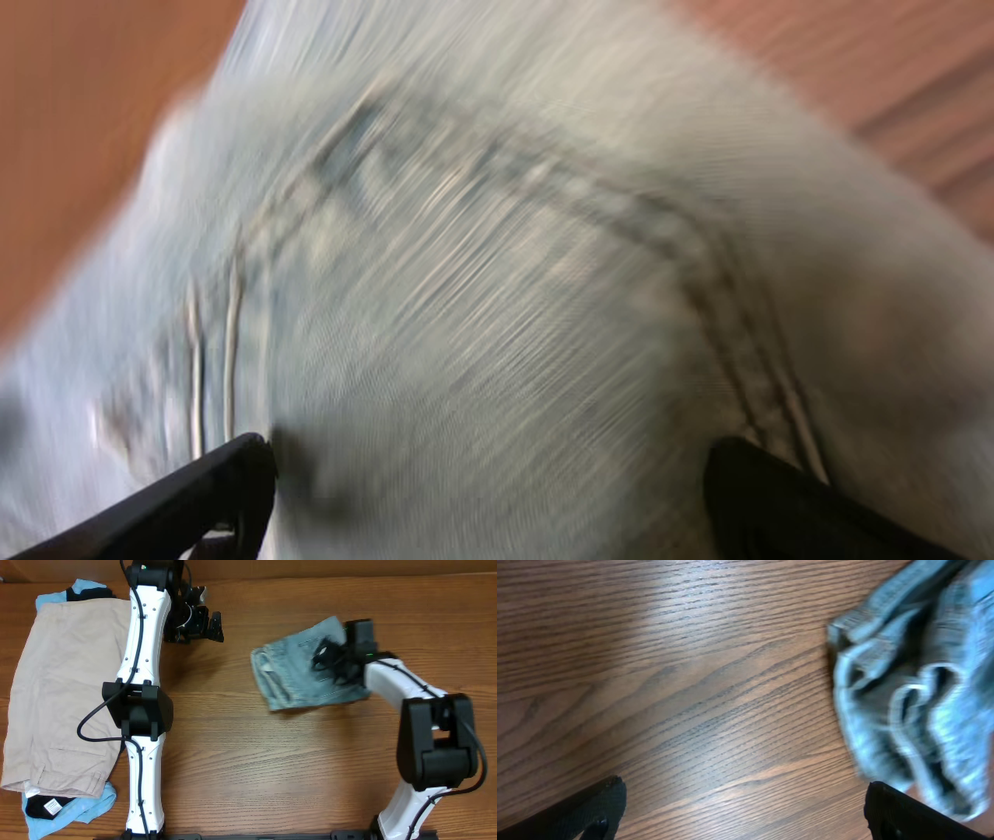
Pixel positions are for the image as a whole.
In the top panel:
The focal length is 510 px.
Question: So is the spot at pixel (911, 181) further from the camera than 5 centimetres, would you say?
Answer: Yes

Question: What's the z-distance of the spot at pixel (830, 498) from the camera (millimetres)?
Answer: 67 millimetres

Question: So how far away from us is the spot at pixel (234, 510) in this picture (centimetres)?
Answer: 8.3 centimetres

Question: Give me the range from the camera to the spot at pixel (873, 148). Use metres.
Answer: 0.088 metres

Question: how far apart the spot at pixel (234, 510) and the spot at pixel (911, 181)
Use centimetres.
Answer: 12.8 centimetres

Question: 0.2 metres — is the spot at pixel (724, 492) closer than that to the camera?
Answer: Yes

